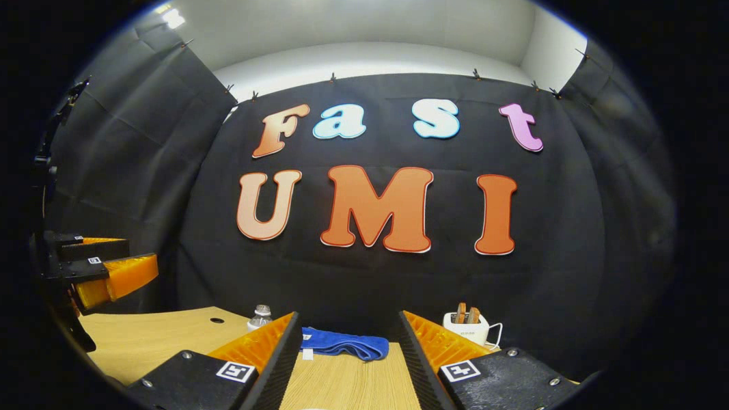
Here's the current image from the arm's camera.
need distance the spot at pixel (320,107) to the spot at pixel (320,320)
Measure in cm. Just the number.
103.9

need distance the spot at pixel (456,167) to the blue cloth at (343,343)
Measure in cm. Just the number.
72.2

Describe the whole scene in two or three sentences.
A wide-angle view looks across a light wooden table towards a black curtain with colourful letters spelling "Fast UMI". A blue cloth, a bottle and a white mug holding some brownish items sit on the table. Black-and-orange gripper fingers with square markers reach in from the bottom, and another similar gripper is visible at the left.

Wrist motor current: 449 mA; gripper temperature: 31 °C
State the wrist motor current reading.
It reads 449 mA.

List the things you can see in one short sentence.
I can see large cut-out letters on a black curtain, a blue cloth, a white mug, a clear bottle, a wooden table and black-and-orange grippers.

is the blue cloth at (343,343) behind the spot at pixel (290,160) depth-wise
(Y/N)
N

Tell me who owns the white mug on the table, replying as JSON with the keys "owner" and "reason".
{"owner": null, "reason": "The photo can't show who owns the mug."}

